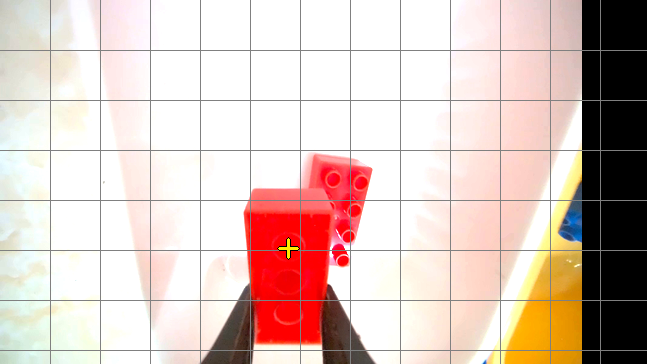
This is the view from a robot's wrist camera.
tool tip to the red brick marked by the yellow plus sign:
3.2 cm
